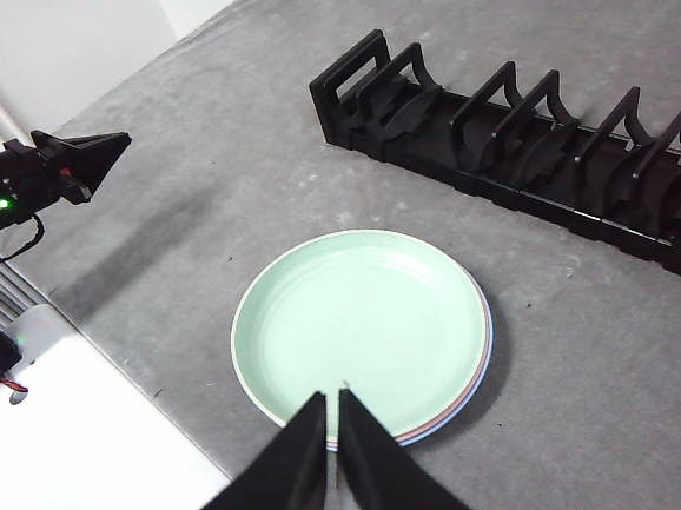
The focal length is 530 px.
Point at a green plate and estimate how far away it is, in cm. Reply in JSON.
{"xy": [365, 311], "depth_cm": 45.9}
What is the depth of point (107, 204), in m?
0.68
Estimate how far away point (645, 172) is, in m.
0.40
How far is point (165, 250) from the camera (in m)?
0.59
